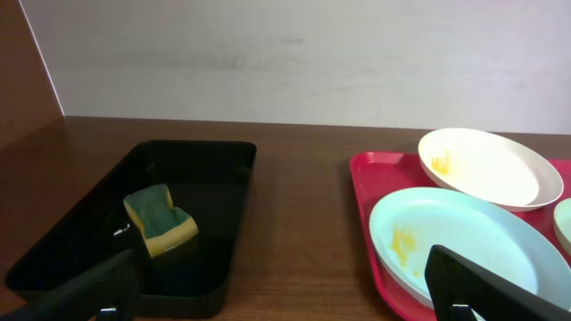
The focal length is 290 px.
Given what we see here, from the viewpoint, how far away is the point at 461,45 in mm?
533

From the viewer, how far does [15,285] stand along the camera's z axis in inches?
9.14

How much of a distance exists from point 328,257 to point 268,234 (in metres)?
0.07

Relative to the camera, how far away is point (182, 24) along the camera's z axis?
554mm

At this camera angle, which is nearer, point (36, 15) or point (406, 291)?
point (406, 291)

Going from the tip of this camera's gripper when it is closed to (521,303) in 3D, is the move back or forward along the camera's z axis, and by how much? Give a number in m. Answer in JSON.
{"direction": "back", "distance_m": 0.035}

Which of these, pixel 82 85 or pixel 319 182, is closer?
pixel 319 182

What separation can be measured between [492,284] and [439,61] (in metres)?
0.58

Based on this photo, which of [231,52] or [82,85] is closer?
[231,52]

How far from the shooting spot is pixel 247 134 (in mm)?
587

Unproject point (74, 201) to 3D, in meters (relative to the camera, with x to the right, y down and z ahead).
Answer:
(-0.292, 0.055, 0.396)

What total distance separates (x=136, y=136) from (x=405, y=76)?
1.783 feet

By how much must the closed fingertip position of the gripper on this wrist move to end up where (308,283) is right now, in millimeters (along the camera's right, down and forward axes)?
(23, 87, 191)

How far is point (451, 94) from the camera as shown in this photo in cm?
58.0

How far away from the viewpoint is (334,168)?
47.6 cm

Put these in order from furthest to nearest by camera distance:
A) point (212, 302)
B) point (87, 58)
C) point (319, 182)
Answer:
point (87, 58), point (319, 182), point (212, 302)

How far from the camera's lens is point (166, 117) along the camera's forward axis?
654mm

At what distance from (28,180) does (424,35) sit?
2.308ft

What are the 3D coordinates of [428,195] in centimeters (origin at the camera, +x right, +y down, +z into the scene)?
(19.0, 4.6, 38.5)

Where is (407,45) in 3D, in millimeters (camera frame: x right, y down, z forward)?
(227, -218, 540)

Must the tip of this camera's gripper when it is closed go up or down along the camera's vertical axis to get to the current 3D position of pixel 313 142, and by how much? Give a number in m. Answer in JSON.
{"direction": "up", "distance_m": 0.070}

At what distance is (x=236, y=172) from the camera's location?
1.505ft

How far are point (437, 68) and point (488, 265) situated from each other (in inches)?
15.45

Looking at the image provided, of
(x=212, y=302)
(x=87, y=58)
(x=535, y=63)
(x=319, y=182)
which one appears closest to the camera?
(x=212, y=302)

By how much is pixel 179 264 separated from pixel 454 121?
59.0cm

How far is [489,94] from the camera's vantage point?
1.884 feet

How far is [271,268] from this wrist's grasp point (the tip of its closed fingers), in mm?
220
